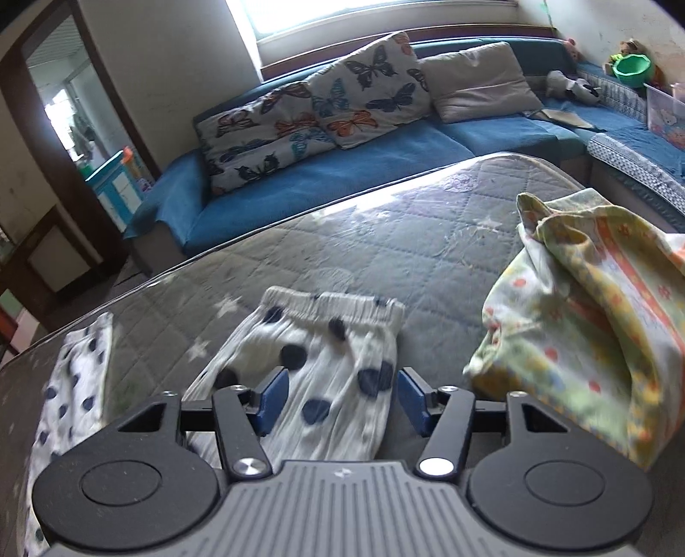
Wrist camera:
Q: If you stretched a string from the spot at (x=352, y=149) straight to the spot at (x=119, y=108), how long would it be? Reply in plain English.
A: ~1.411 m
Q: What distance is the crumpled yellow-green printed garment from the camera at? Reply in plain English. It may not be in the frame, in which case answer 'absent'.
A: Close to 0.128 m.
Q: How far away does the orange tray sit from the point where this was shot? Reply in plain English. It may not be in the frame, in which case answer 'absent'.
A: absent
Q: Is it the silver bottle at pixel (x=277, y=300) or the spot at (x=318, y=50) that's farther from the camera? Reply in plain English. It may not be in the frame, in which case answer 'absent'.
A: absent
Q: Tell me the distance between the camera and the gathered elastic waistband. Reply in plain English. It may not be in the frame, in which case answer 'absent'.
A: The gathered elastic waistband sits about 0.211 m away.
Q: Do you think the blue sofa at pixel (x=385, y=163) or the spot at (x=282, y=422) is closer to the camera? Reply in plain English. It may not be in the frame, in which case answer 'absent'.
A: That's the spot at (x=282, y=422).
